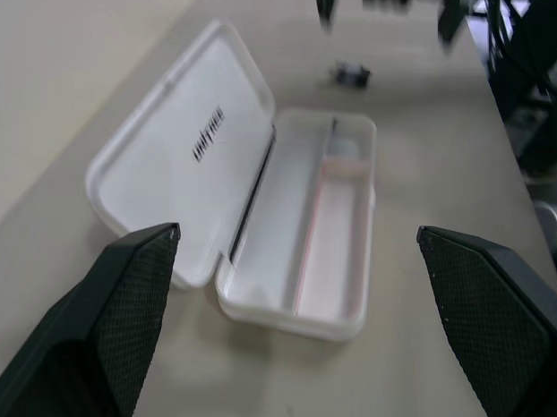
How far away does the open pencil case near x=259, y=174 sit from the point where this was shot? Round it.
29 centimetres
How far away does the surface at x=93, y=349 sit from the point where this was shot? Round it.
6 centimetres
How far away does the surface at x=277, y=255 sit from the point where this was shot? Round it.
24 centimetres
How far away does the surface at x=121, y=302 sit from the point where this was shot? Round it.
6 centimetres
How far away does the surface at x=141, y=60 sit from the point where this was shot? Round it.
48 centimetres
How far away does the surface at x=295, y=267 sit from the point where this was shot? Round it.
23 centimetres
